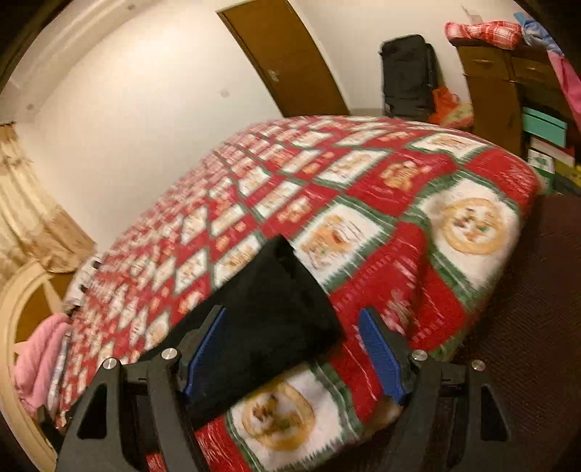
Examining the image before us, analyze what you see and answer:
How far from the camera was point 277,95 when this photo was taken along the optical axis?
208.1 centimetres

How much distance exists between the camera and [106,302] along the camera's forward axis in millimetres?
575

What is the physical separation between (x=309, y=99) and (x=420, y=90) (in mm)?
1406

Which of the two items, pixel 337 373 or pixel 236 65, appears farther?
pixel 236 65

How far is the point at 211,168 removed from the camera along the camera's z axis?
982mm

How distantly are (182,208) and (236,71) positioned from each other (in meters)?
2.108

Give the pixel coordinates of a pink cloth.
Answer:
(36, 358)

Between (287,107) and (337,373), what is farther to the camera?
(287,107)

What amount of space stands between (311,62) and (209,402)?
3.021 meters

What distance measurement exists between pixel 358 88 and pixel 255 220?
2710mm

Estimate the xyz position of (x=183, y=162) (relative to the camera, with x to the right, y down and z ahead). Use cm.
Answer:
(-116.4, -92.5, 205.2)

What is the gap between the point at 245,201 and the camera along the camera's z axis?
1.517 feet

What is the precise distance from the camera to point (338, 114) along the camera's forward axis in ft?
8.135

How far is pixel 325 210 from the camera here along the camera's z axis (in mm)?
227

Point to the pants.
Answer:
(276, 309)

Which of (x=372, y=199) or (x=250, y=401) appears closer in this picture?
(x=250, y=401)

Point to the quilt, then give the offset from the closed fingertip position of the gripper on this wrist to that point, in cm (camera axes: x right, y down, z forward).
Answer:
(381,218), offset (6.8, -6.1, 3.3)

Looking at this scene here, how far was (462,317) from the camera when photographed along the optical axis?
0.302ft

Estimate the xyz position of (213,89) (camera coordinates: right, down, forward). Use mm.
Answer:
(-840, -1702, 1816)

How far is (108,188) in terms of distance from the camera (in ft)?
5.664
